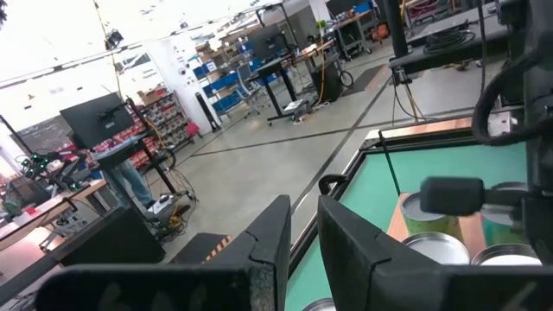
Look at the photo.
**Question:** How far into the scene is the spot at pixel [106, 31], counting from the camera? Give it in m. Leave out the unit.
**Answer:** 4.60

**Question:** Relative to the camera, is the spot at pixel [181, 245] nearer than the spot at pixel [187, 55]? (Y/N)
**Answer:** Y

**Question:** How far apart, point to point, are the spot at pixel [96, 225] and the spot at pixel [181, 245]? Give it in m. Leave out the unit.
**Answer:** 0.74

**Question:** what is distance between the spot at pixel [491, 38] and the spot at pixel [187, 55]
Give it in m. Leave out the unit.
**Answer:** 5.57

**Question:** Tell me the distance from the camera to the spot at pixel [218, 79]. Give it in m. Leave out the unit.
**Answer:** 5.74

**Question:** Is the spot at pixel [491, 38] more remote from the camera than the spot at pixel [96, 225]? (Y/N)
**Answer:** N

